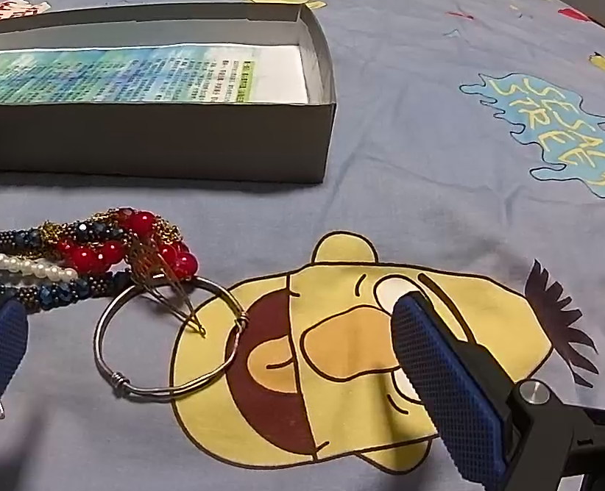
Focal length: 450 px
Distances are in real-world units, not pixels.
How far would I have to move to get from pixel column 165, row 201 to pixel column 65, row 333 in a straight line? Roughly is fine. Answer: 7 centimeters
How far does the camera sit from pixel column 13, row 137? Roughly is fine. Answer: 16 centimeters
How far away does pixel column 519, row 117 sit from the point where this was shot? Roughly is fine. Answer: 28 centimeters
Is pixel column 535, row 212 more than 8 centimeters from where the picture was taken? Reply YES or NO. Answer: YES
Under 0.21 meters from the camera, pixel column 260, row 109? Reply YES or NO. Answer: YES
